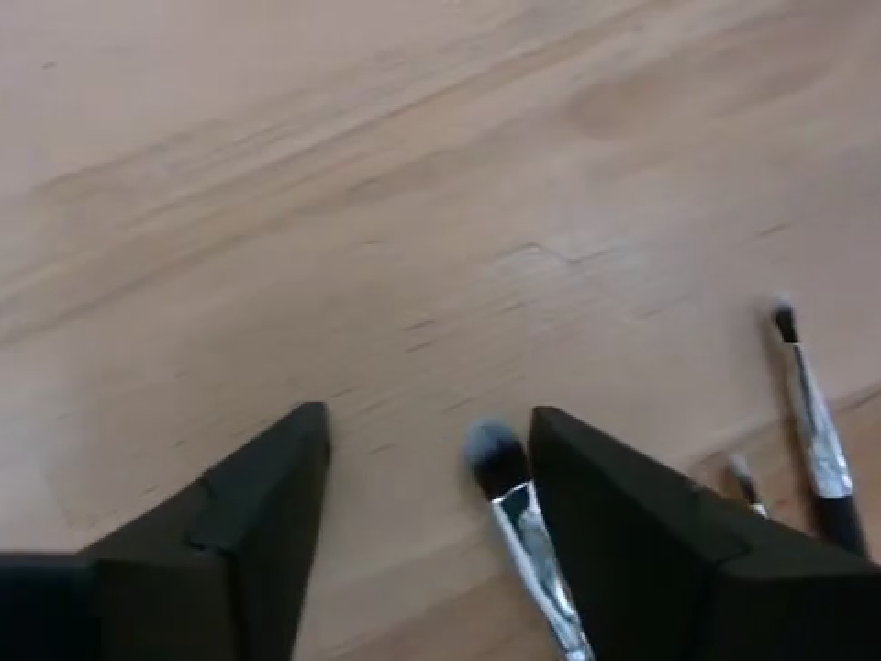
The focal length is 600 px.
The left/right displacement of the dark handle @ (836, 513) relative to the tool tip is 2.9 in right.
